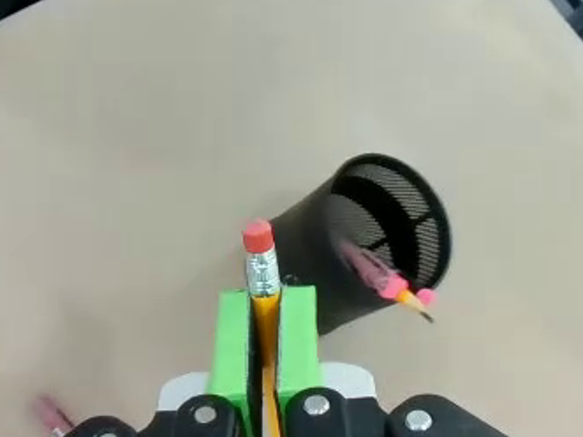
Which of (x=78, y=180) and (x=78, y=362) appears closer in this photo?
(x=78, y=362)

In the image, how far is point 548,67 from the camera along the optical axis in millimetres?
653

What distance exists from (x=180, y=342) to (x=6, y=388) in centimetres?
10.4

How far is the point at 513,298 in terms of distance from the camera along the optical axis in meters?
0.50

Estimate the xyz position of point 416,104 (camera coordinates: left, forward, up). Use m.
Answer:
(-0.106, 0.526, 0.094)

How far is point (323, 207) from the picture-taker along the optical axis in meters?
0.32

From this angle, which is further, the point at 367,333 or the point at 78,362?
the point at 367,333

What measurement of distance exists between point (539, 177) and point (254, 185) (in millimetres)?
300

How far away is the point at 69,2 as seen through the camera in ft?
1.32

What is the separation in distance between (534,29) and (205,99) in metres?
0.43

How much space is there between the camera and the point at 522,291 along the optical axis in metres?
0.51

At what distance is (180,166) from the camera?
1.319ft

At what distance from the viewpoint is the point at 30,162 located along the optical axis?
354 mm

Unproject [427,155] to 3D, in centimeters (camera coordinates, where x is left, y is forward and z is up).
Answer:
(-11.1, 51.0, 5.0)

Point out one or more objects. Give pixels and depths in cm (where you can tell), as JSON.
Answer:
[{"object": "pen", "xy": [261, 305], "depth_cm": 14.5}, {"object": "black mesh holder", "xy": [376, 235]}]

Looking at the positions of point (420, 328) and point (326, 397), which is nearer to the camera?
point (326, 397)

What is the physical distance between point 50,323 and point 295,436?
10.29 inches

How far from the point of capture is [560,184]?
58.6cm
